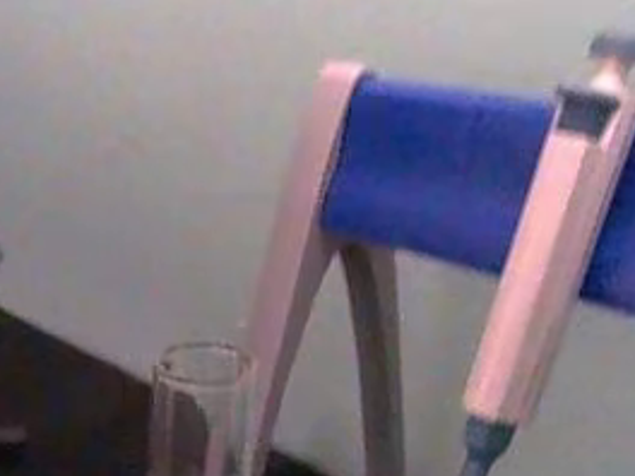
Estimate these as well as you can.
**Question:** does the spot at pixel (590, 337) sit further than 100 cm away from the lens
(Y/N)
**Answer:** N.

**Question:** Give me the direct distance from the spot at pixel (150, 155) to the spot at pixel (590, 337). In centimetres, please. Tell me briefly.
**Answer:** About 33.9 cm.

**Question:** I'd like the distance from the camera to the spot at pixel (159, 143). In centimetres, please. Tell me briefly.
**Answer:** 68.2 cm or so.

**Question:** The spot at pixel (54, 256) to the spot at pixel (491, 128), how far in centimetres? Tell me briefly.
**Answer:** About 50.4 cm apart.

